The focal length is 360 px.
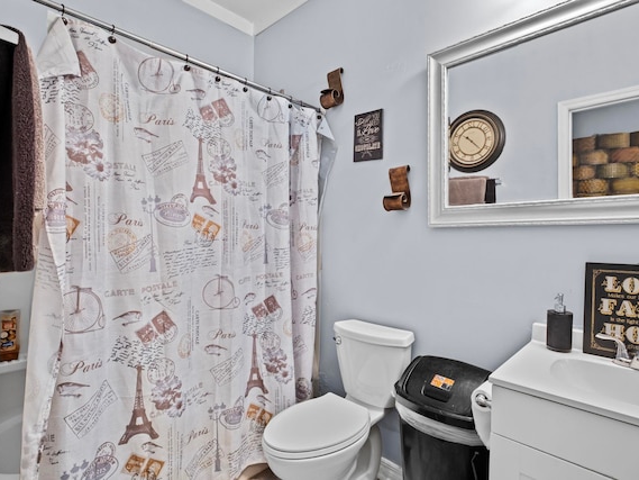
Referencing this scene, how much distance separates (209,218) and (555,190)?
4.62ft

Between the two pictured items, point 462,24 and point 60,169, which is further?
point 462,24

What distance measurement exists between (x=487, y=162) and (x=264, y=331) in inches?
52.2

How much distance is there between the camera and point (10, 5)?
5.60 ft

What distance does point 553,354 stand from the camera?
3.76 feet

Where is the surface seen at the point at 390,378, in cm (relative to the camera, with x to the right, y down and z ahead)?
(33, 63, 162)

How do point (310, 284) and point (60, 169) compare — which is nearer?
point (60, 169)

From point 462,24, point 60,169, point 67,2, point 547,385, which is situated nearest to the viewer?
point 547,385

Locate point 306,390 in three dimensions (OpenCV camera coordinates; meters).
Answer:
(-0.07, 0.85, 2.03)

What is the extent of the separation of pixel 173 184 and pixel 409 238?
3.55 feet

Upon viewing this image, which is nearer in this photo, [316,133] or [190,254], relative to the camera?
[190,254]

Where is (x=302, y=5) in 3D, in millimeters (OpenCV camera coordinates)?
(-103, -1472, 2245)

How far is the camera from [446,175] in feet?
5.05

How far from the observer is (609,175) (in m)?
1.15

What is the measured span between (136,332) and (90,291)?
0.23 m

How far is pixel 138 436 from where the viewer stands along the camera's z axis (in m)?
1.46

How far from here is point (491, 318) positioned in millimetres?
1417

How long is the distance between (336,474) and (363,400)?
367 mm

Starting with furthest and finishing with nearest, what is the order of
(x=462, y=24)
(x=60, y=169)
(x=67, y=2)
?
(x=67, y=2), (x=462, y=24), (x=60, y=169)

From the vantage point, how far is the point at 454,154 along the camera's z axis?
153 centimetres

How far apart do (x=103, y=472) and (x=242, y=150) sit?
1436mm

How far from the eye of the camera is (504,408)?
0.92 meters

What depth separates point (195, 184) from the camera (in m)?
1.60
